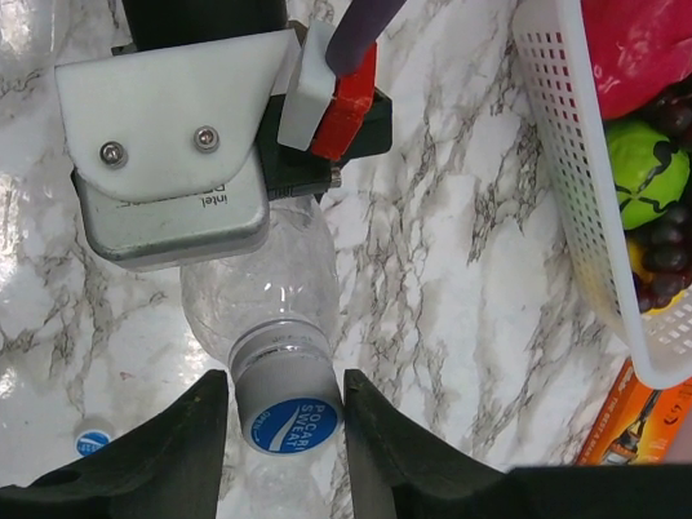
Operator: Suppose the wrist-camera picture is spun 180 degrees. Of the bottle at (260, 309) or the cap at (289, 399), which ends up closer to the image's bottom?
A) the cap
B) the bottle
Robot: B
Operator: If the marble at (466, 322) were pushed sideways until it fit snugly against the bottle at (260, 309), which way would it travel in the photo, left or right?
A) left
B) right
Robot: A
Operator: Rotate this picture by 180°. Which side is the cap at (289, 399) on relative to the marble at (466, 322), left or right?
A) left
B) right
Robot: B
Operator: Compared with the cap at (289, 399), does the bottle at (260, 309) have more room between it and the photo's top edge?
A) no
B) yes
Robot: A
